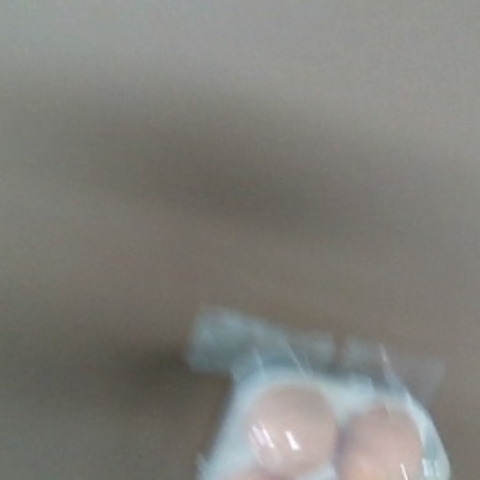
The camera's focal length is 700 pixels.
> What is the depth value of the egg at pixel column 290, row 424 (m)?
0.319 m
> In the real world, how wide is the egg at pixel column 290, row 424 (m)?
0.039 m
